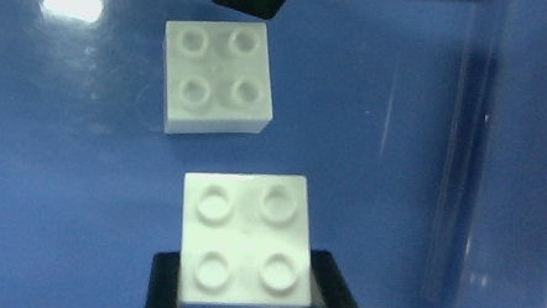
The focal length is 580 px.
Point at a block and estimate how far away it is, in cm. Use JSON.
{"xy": [244, 248], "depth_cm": 14.2}
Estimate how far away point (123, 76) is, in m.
0.192
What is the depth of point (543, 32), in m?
0.195
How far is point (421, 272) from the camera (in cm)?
18.1
